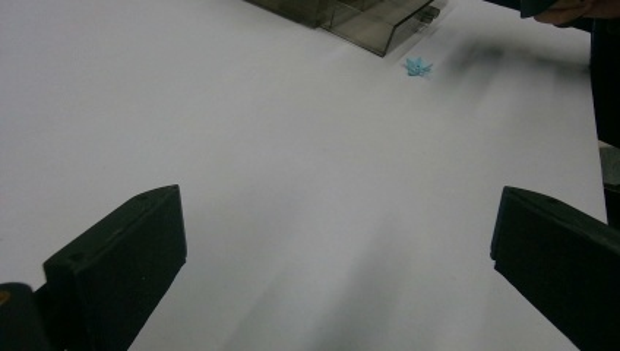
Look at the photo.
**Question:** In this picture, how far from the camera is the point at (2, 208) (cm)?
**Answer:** 14.8 cm

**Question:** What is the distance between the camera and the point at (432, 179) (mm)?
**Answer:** 203 mm

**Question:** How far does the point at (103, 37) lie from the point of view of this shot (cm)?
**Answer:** 25.8 cm

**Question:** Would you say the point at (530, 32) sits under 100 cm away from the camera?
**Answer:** Yes

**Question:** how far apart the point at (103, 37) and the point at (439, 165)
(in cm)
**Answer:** 28.2 cm

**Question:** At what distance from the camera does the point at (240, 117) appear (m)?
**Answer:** 0.216 m

